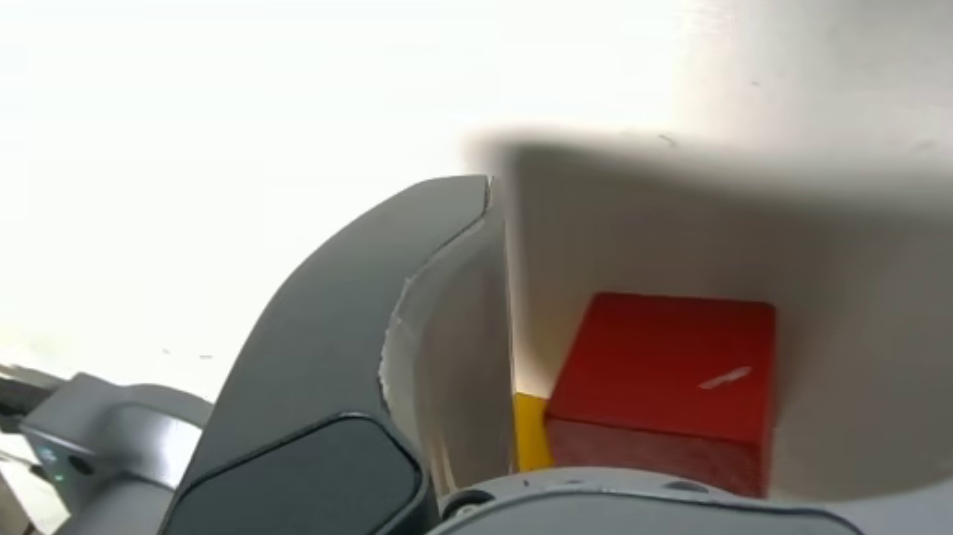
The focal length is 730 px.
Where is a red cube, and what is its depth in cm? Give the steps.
Position in the image: (663, 378)
Edges: (556, 385), (772, 401)
Size in the image = √((772 - 556)² + (401 - 385)²) = 217 px
True size ≈ 4.1 cm
Distance from the camera = focal length · true size / size in the image = 730 · 4.1 / 217 = 13.8 cm
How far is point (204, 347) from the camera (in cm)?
24.3
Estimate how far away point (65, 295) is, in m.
0.257
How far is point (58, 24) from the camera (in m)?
0.184
